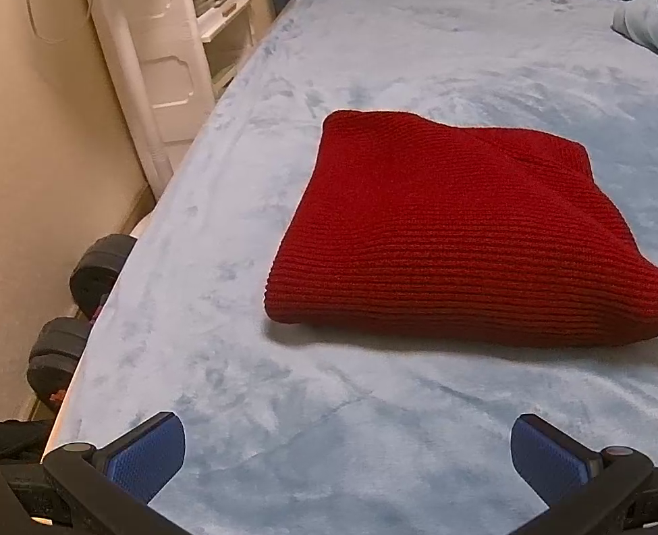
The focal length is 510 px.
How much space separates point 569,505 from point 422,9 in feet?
4.01

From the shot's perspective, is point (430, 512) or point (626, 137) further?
point (626, 137)

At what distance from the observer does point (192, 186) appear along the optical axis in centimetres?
57.8

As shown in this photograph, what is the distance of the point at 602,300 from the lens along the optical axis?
1.016ft

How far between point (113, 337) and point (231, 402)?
14.1 centimetres

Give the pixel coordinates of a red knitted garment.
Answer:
(453, 236)

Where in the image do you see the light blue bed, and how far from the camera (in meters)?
(297, 440), 0.318 meters

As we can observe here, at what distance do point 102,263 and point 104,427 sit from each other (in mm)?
648

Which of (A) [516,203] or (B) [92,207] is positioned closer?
(A) [516,203]

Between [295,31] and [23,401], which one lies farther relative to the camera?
[295,31]

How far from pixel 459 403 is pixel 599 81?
2.280 feet

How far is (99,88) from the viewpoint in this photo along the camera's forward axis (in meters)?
1.06

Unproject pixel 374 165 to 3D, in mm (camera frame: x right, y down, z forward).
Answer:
(40, -89, 433)

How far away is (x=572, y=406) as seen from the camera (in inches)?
12.59

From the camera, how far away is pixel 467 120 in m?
0.64

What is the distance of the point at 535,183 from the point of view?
37.7 centimetres

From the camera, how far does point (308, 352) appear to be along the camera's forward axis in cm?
37.0

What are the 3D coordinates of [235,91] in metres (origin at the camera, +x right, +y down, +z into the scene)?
(-0.153, -0.288, 0.777)

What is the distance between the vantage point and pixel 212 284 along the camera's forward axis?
0.44 meters
